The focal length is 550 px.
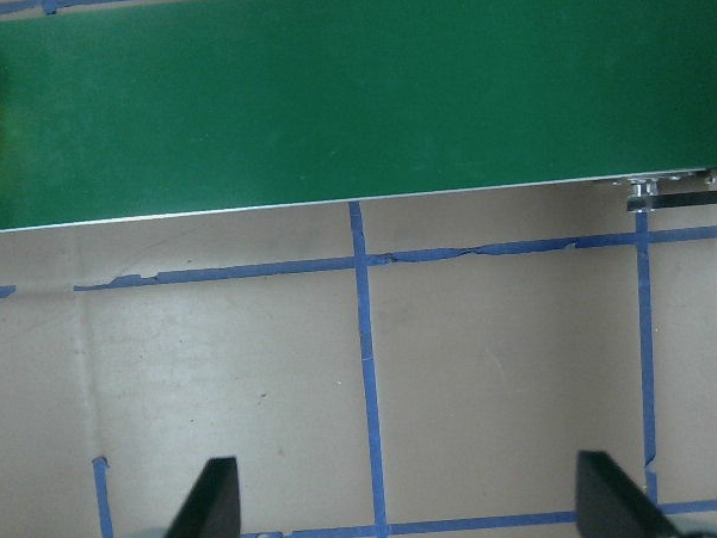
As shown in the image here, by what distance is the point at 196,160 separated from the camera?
1.341 feet

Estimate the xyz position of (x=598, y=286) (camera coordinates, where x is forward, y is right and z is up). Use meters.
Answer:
(0.475, 0.207, -0.015)

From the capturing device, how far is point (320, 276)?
482 mm

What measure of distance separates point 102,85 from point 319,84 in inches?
6.33

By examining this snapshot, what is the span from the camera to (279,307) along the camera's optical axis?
486 millimetres

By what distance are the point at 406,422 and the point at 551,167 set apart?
0.25 m

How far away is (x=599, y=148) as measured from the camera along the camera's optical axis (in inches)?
15.70

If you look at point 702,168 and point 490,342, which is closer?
point 702,168

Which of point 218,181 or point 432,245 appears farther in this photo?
point 432,245

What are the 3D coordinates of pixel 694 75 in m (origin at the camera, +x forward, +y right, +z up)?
(0.391, 0.242, 0.139)

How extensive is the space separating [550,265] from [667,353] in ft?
0.42

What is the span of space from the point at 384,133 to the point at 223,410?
0.28 m

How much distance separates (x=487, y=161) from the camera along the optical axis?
0.40 m

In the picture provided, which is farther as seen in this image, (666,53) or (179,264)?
(179,264)

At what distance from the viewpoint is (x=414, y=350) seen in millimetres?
485

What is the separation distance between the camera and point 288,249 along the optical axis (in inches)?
18.91

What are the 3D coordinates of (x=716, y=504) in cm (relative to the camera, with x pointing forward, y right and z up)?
(49.0, 32.1, -21.1)

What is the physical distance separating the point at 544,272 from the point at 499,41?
0.20 m

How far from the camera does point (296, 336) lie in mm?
488

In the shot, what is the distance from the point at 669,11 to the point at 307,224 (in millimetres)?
316

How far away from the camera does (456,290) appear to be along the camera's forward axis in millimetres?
479
